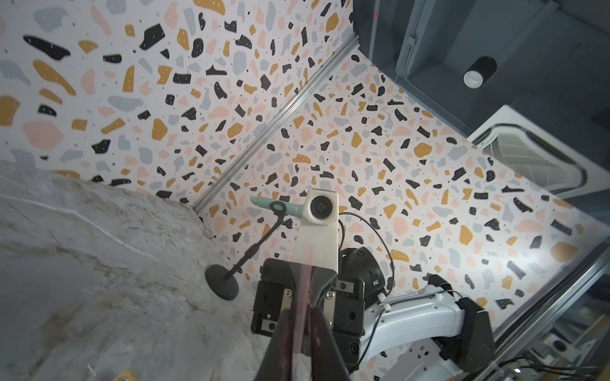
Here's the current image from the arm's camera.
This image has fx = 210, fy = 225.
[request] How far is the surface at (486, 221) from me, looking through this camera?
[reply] 718 millimeters.
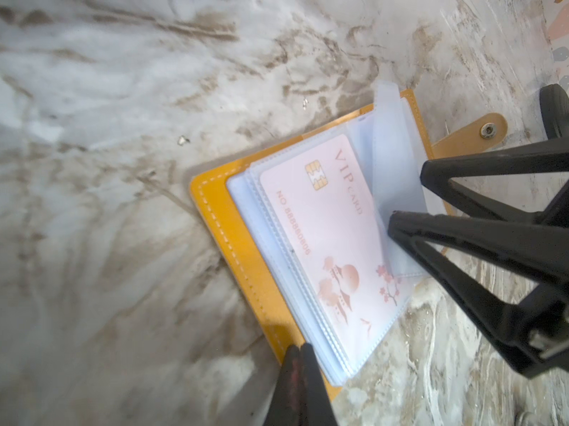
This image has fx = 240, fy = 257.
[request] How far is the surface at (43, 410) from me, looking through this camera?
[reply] 65 millimeters.
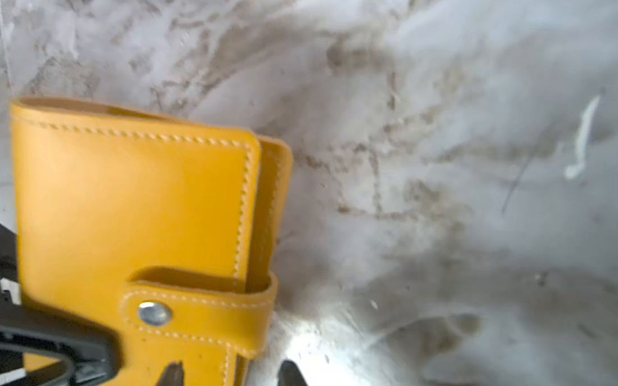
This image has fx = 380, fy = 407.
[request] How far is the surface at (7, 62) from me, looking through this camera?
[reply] 256 millimeters.
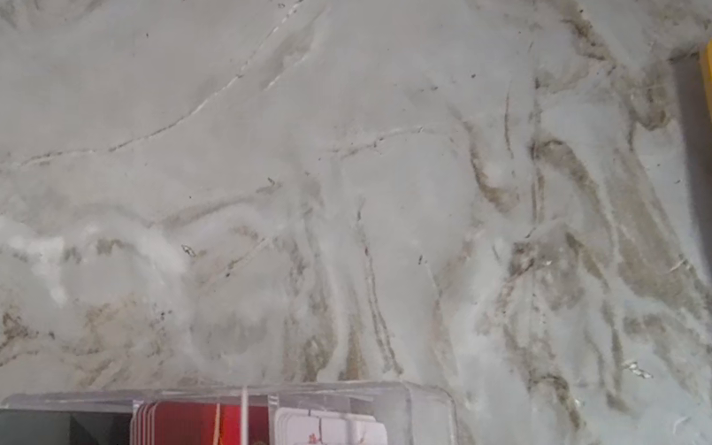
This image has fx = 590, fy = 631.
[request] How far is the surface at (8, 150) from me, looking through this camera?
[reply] 221 millimeters.
